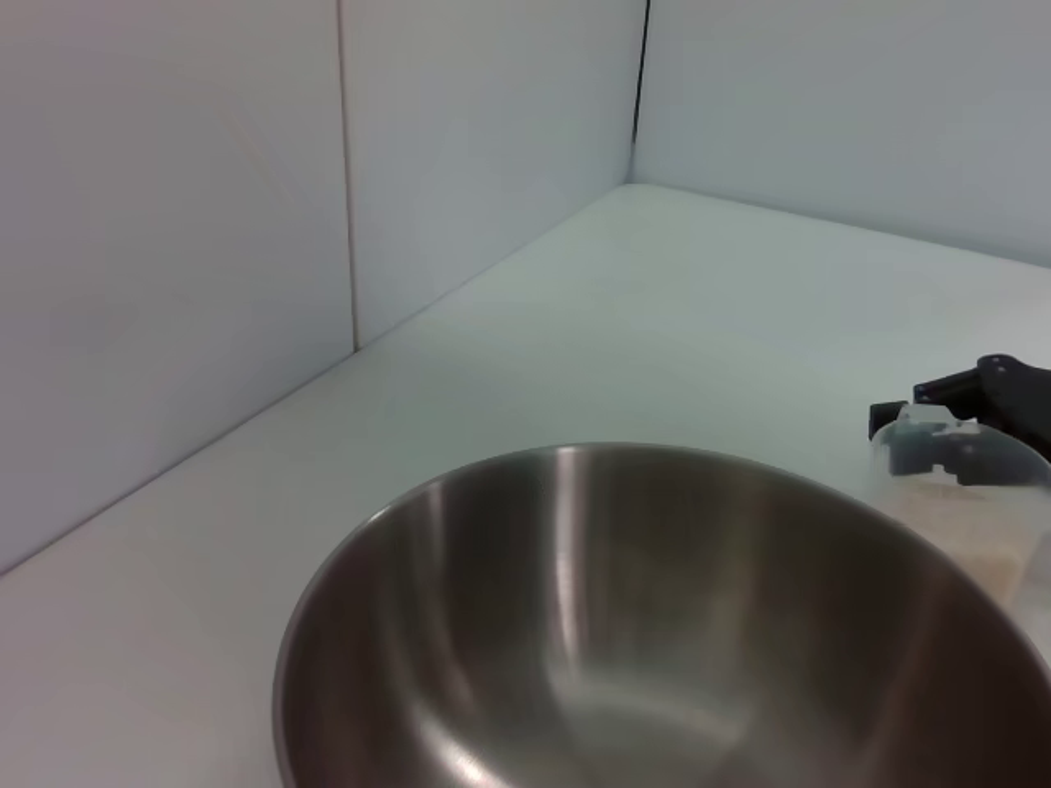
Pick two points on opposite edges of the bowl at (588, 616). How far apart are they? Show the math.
Actual span ~ 21.6 cm
Edges: (294, 616), (1004, 616)
Span in pixels = 1004 - 294 = 710 px
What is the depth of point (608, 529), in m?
0.387
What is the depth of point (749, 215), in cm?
83.5
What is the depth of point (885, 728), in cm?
34.1
